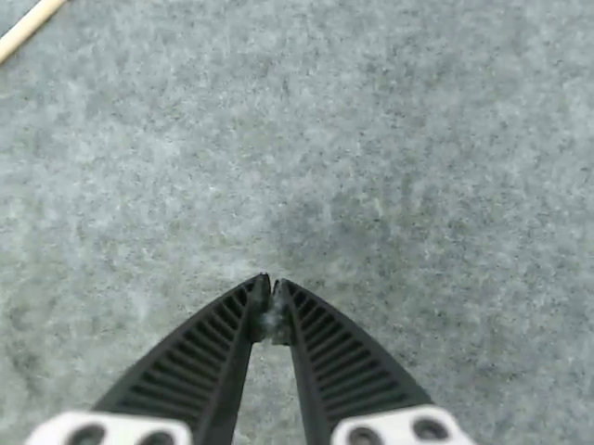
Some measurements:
### the spot at column 111, row 239 further than 9 centimetres from cam
Return a boolean.
True

### Give me the range from the camera to the spot at column 399, row 236. Answer in cm. Round it. Don't use digits.
Sixteen centimetres.

### What's the distance from my viewpoint to the spot at column 473, row 118? Answer in cm. Round it. Don't use digits.
Sixteen centimetres.

### quick q: the spot at column 472, row 311 under 30 centimetres from the cam? Return a boolean.
True

### What is the depth value of the spot at column 115, row 191? Answer in cm. Round it. Don't use digits.
Sixteen centimetres.

